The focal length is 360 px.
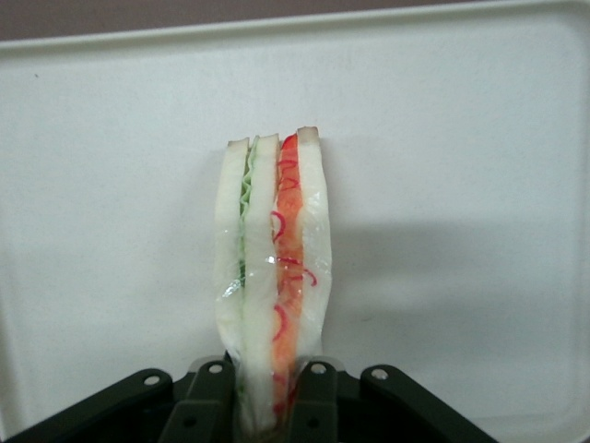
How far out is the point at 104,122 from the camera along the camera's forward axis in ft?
0.664

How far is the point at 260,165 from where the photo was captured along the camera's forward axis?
0.153 metres

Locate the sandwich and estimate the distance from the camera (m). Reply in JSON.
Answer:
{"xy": [272, 277], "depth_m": 0.130}

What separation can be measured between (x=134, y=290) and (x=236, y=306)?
0.118 meters

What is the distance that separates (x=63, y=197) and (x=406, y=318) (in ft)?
0.713

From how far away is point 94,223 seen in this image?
21.1cm

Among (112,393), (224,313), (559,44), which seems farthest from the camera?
(559,44)

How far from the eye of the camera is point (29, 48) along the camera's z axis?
0.197m

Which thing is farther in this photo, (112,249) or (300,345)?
(112,249)

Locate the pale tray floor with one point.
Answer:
(461, 185)

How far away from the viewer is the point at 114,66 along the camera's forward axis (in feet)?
0.650

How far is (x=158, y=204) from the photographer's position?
20.9 cm

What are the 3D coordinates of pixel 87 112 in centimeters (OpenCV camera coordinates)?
(-11.9, -6.5, 20.2)

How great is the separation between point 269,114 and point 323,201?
0.084m

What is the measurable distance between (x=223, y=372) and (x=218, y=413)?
0.026 metres

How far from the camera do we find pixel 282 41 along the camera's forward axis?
0.643ft

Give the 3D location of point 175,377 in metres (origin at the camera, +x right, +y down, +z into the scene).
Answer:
(-0.077, 0.095, 0.225)

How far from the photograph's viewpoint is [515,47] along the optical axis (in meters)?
0.196

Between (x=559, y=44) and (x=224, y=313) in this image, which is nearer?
(x=224, y=313)
